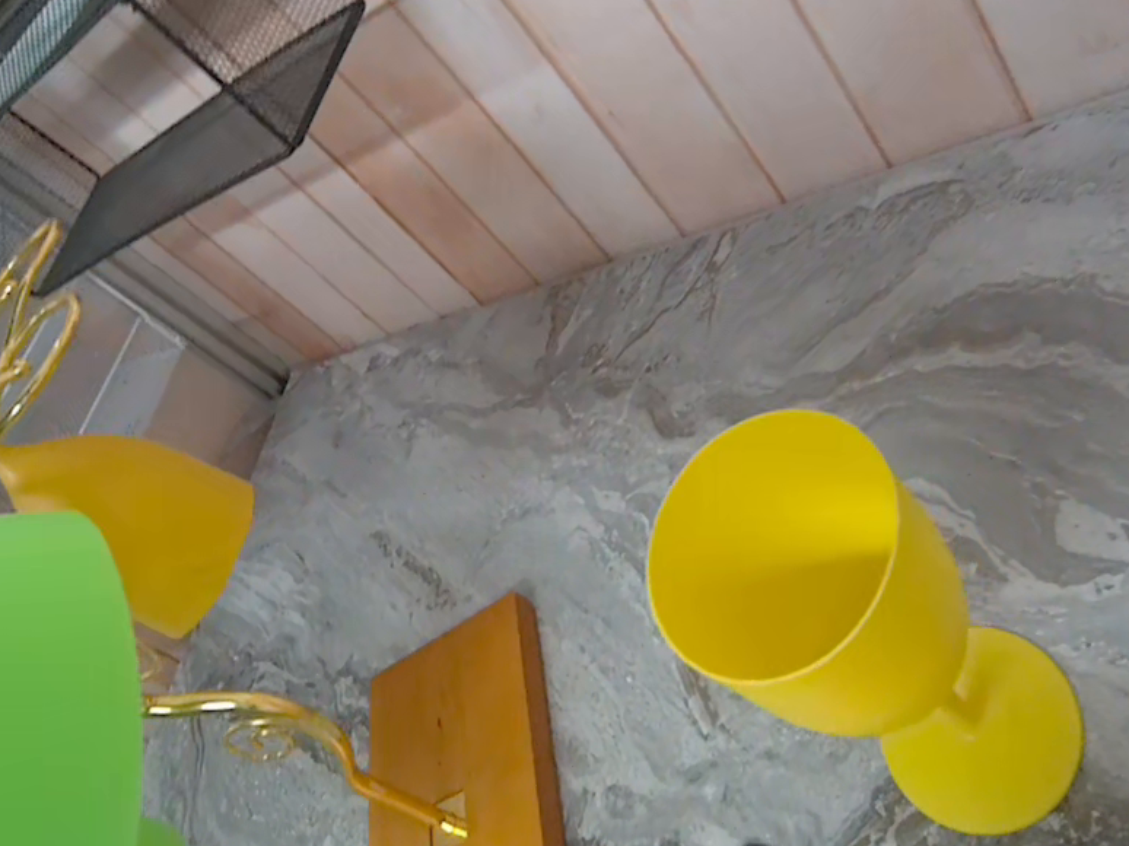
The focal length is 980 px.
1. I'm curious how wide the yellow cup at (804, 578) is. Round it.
7 centimeters
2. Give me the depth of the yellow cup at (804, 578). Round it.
35 centimeters
